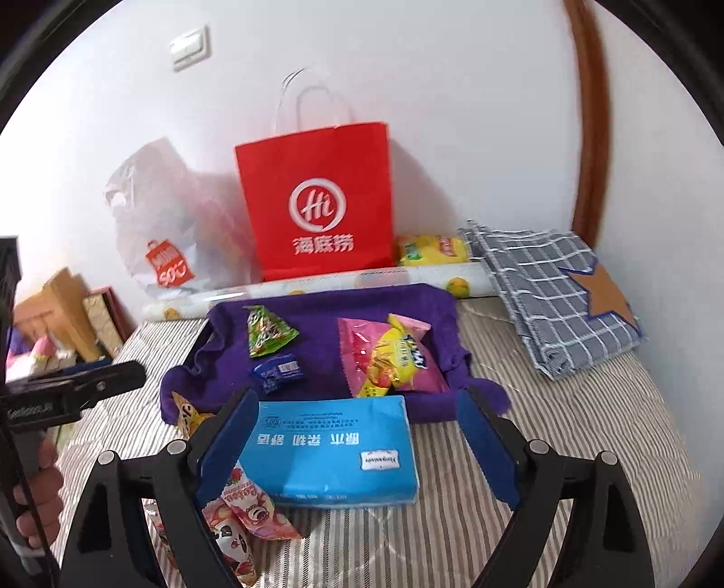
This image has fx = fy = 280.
Query: What's the camera's distance to the white MINISO bag at pixel [168, 226]?
Result: roughly 356 millimeters
Query: What's the distance to the folded checked cloth at pixel [556, 294] from the camera position?
Result: roughly 351 millimeters
Query: Range to the purple cloth at pixel [317, 316]?
Result: roughly 407 millimeters
Query: The yellow packet at pixel [429, 248] further away than the blue tissue pack at pixel [331, 448]? Write 1 for yes and 0 for no.
Result: 1
Query: Which is nearer to us in this shot, point [282, 447] or the red paper bag at pixel [317, 199]?
Result: point [282, 447]
Query: How far is the green snack packet at pixel [267, 334] away from the blue tissue pack at pixel [331, 448]?
Result: roughly 202 millimeters
Query: depth of the green snack packet at pixel [267, 334]
Result: roughly 347 millimeters
